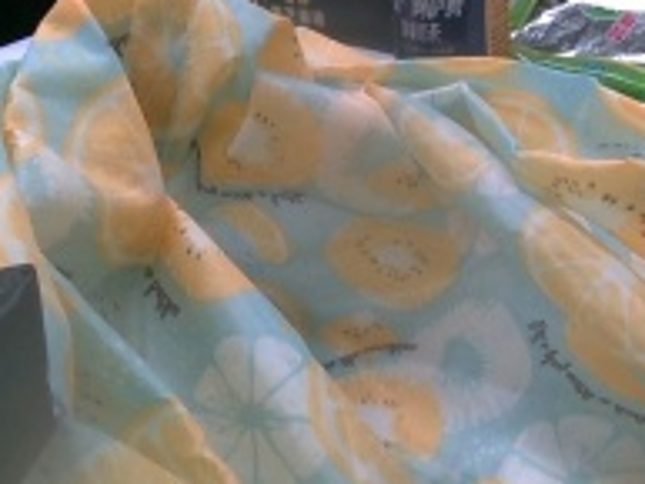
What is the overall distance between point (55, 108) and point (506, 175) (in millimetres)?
110

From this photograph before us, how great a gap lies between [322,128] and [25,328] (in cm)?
13.3

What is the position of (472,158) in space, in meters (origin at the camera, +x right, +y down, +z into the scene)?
(0.039, -0.022, 0.191)

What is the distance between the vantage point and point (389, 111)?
199mm

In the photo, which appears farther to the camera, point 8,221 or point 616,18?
point 616,18

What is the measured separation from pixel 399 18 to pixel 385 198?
5.26 inches

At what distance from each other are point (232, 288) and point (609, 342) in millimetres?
88

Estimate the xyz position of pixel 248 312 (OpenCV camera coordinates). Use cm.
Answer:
(-1.6, 1.5, 16.1)

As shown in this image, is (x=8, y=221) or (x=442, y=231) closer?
(x=8, y=221)

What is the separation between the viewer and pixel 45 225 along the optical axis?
125mm

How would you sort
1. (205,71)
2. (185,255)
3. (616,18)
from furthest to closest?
(616,18), (205,71), (185,255)

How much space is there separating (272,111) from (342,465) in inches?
3.94

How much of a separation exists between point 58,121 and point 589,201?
0.396 feet

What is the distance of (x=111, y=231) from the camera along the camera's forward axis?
0.471 feet

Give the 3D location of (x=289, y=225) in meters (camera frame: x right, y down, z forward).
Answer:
(-0.010, -0.005, 0.211)

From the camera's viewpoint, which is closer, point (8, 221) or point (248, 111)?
point (8, 221)

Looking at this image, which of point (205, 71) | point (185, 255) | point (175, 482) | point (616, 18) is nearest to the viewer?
point (175, 482)

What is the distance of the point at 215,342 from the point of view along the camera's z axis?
0.160 meters

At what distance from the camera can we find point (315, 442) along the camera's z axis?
15.2 cm

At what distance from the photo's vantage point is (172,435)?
0.096m

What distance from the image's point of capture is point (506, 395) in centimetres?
18.9

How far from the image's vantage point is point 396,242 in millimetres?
205

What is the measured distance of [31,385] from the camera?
0.083 metres
